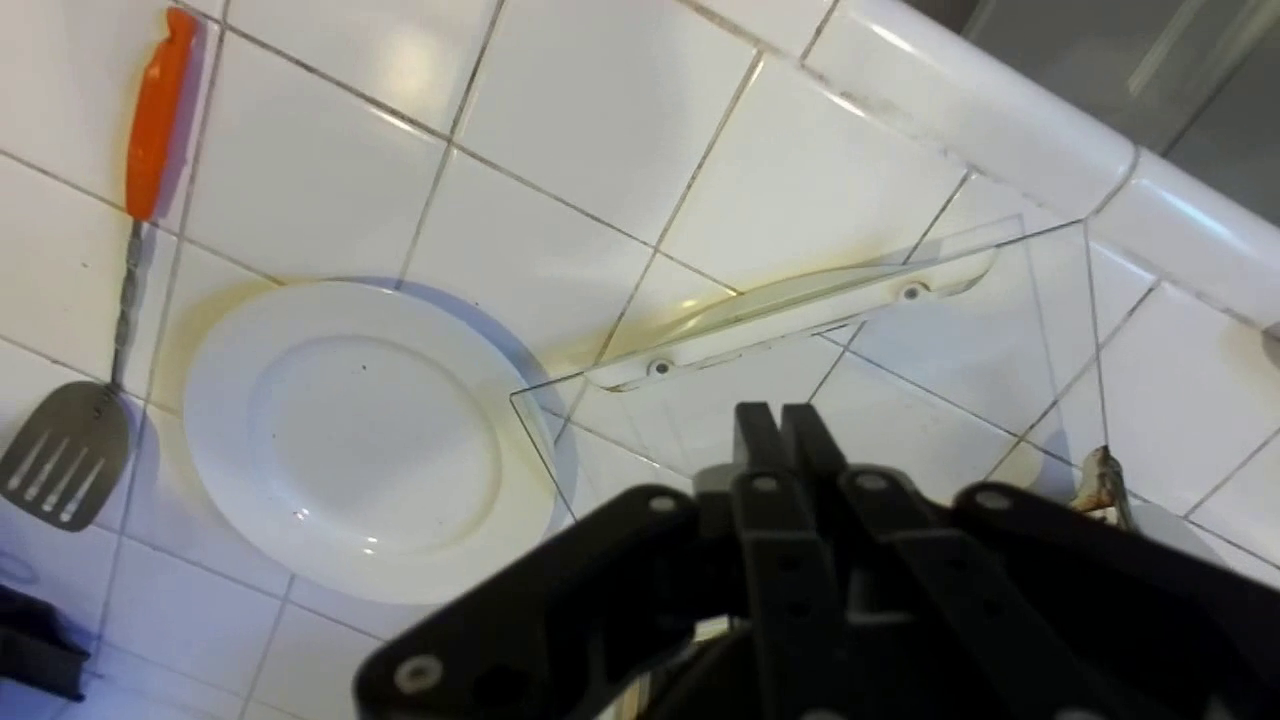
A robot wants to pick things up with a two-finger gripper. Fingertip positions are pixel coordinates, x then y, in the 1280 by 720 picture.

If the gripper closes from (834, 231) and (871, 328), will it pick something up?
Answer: Yes

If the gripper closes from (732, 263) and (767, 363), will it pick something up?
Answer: Yes

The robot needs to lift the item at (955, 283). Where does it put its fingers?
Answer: [[789, 247], [816, 346]]

